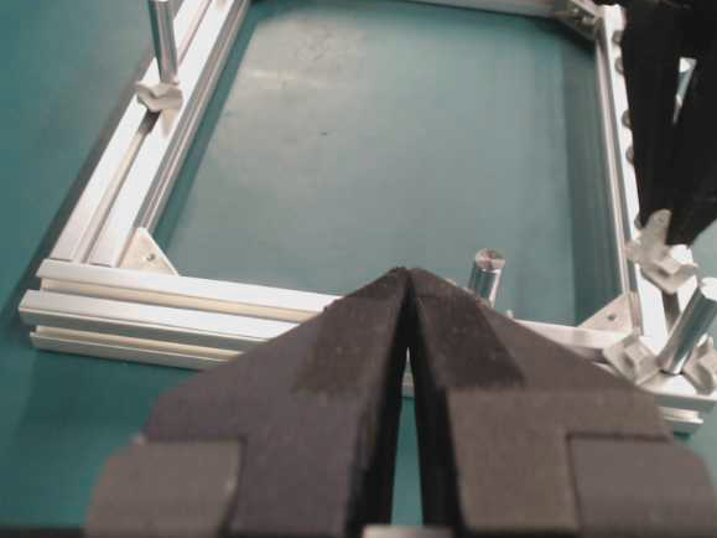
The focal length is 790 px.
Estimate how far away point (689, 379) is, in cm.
34.3
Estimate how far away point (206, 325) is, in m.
0.34
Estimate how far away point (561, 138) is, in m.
0.49
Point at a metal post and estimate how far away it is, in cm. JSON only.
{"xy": [711, 295], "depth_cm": 30.2}
